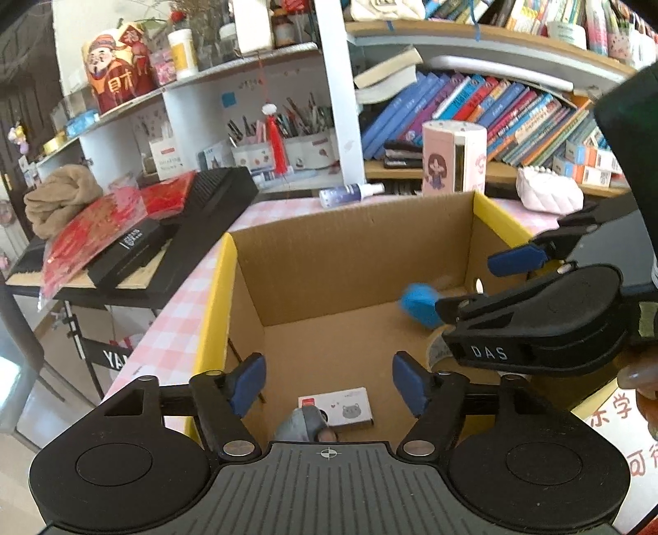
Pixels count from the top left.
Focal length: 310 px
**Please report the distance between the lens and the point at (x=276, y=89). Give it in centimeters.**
approx. 70.7 centimeters

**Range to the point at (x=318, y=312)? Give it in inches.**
approx. 12.6 inches

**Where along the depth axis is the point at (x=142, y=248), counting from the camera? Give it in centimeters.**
approx. 43.5 centimeters

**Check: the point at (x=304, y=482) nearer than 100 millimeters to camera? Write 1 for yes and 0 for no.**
1

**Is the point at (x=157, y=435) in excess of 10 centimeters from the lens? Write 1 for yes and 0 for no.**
0

